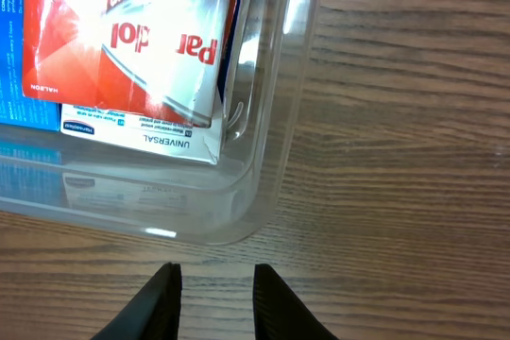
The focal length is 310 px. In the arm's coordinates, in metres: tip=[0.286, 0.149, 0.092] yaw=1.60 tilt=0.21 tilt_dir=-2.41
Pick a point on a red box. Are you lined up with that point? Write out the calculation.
Red box: at (125, 57)
Spot straight below the gripper: (234, 180)
Gap right in the picture ≈ -0.048 m
Gap up in the picture ≈ 0.070 m
Picture right, in the arm's axes = (cos(yaw), sin(yaw)) = (cos(1.60), sin(1.60)) = (-0.029, 1.000)
Picture up, in the arm's axes = (-sin(yaw), cos(yaw)) = (-1.000, -0.029)
Move = gap right × picture right + gap up × picture up = -0.048 × (-0.029, 1.000) + 0.070 × (-1.000, -0.029) = (-0.069, -0.050) m
Target = tip + move = (0.286, 0.149) + (-0.069, -0.050) = (0.217, 0.099) m
Distance to move = √((-0.069)² + (-0.050)²) = 0.085 m
Lined up (within 0.02 m)? 0.085 ≥ 0.02, so no
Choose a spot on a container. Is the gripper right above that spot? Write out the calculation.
Container: at (276, 179)
Spot straight below the gripper: (234, 180)
Gap right in the picture ≈ 0.026 m
Gap up in the picture ≈ 0.002 m
Picture right, in the arm's axes = (cos(yaw), sin(yaw)) = (cos(1.60), sin(1.60)) = (-0.029, 1.000)
Picture up, in the arm's axes = (-sin(yaw), cos(yaw)) = (-1.000, -0.029)
Move = gap right × picture right + gap up × picture up = 0.026 × (-0.029, 1.000) + 0.002 × (-1.000, -0.029) = (-0.003, 0.026) m
Target = tip + move = (0.286, 0.149) + (-0.003, 0.026) = (0.283, 0.175) m
Distance to move = √((-0.003)² + 0.026²) = 0.026 m
Lined up (within 0.02 m)? 0.026 ≥ 0.02, so no
